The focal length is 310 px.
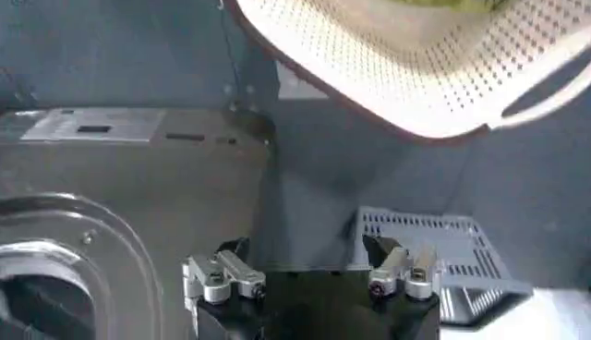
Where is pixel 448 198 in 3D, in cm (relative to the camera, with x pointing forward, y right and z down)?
(71.6, 36.5, 6.5)

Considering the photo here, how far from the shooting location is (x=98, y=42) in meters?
0.549

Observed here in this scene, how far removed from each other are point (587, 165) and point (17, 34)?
3.756 ft

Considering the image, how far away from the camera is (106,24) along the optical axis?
527 mm

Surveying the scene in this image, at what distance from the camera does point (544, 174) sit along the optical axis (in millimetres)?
661

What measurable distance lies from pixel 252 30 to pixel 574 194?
2.655ft

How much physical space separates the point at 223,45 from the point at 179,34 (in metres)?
0.077

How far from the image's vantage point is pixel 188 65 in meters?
0.562

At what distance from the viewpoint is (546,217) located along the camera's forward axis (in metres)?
0.744

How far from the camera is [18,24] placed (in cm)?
53.7

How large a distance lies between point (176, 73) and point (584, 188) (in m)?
0.907

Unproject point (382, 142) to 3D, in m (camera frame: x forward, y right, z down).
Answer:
(0.633, 0.186, -0.057)

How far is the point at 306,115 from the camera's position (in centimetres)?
60.9

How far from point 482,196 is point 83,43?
895 millimetres

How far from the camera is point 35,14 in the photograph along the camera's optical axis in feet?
1.725

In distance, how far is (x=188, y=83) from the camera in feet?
1.918

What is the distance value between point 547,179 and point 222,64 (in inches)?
28.94

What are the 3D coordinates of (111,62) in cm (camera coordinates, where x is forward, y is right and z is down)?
(56.9, -34.3, -20.3)

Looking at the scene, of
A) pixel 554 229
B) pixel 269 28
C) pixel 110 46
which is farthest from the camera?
pixel 554 229

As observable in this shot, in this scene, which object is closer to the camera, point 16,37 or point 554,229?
point 16,37

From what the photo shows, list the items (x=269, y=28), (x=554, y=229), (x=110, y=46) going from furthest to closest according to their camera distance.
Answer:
1. (x=554, y=229)
2. (x=110, y=46)
3. (x=269, y=28)

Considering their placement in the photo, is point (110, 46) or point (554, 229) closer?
point (110, 46)

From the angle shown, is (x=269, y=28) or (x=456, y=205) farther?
(x=456, y=205)
